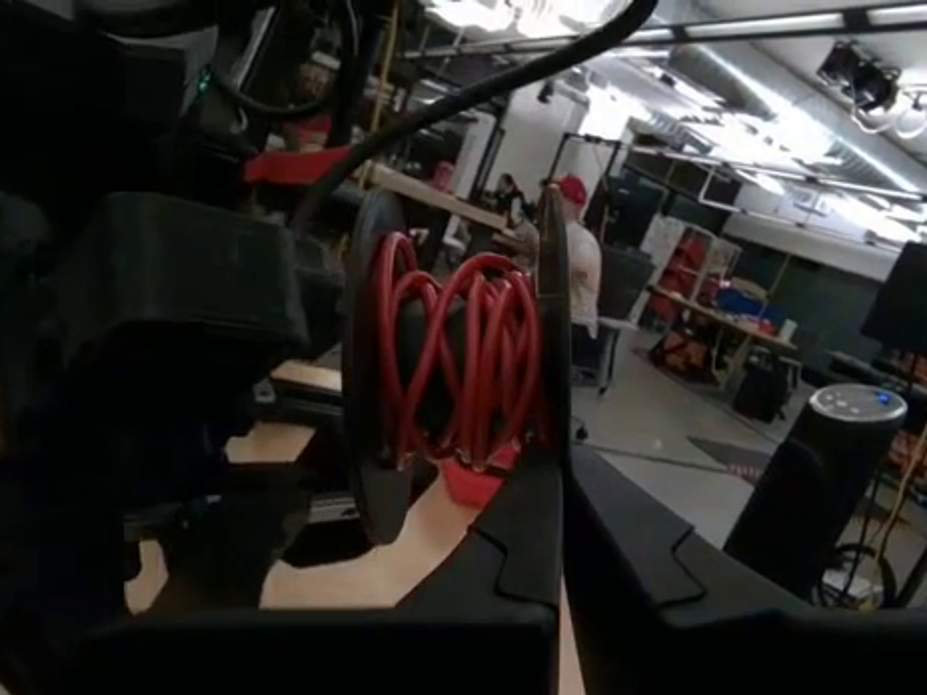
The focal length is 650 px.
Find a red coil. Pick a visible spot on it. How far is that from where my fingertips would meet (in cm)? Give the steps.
Where the fingertips would meet: pixel (560, 472), depth ~ 10.9 cm
Red coil: pixel (494, 386), depth ~ 11.0 cm
Ahead = object depth - fingertip depth = 11.0 - 10.9 = 0.1 cm
Right of the fingertips ~ -1.1 cm
Down from the fingertips ~ -1.4 cm
Straight-line distance = sqrt(ahead**2 + right**2 + down**2) = sqrt(0.1**2 + (-1.1)**2 + (-1.4)**2) = 1.8 cm
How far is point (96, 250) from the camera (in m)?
0.149
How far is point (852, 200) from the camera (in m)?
4.954
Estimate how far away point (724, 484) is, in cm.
359.8
